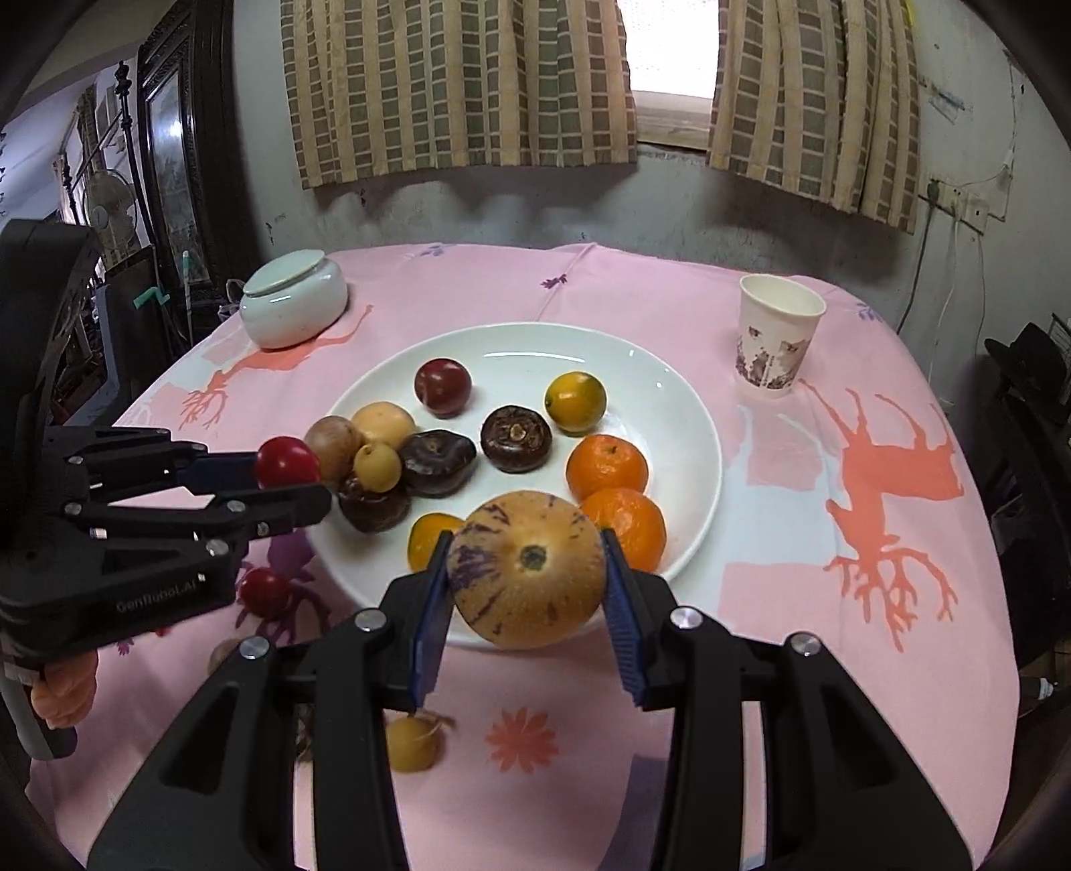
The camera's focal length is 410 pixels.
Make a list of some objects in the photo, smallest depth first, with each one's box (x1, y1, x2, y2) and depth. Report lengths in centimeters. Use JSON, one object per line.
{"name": "small yellow fruit", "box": [386, 714, 442, 773], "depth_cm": 13.4}
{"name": "small yellow fruit", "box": [407, 513, 464, 572], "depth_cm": 18.7}
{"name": "small yellow fruit", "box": [353, 442, 402, 493], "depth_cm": 20.6}
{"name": "dark brown water chestnut", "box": [338, 474, 412, 534], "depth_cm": 21.4}
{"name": "dark brown water chestnut", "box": [400, 429, 477, 498], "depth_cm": 23.2}
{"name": "white paper cup", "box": [736, 275, 827, 397], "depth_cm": 24.0}
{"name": "dark brown water chestnut", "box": [481, 405, 552, 474], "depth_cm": 24.6}
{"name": "small yellow fruit", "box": [545, 372, 607, 434], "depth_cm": 25.5}
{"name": "white plate", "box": [309, 323, 722, 606], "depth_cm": 27.7}

